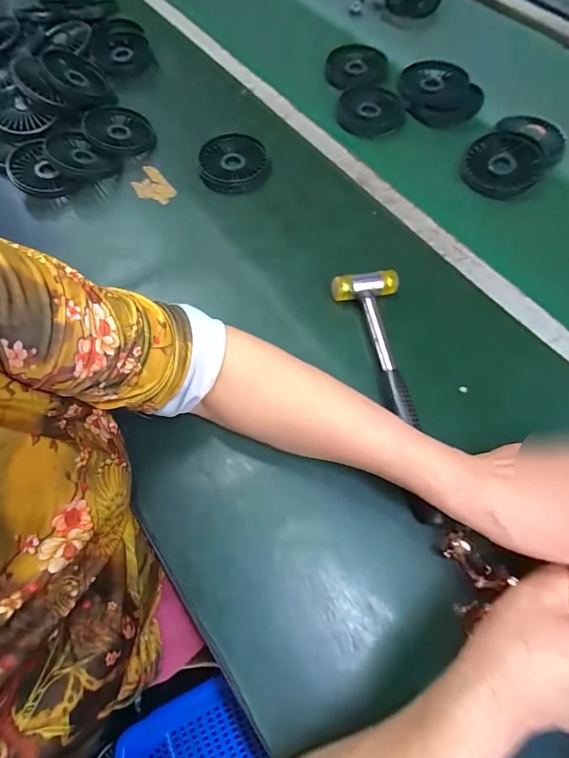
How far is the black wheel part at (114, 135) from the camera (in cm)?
50.0
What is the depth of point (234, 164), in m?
0.467
